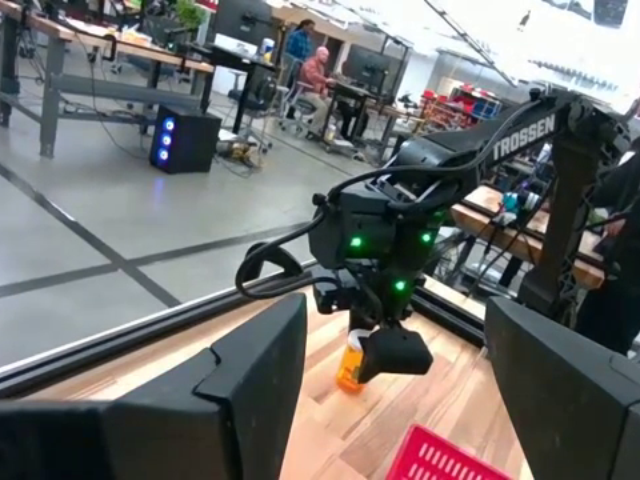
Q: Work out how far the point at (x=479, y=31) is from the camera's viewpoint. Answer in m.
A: 4.51
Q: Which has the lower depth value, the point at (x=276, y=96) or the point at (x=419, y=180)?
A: point at (x=419, y=180)
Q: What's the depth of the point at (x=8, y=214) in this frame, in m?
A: 2.38
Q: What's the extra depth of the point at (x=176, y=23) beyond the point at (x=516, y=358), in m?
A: 3.17
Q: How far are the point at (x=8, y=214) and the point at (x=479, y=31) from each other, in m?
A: 4.48
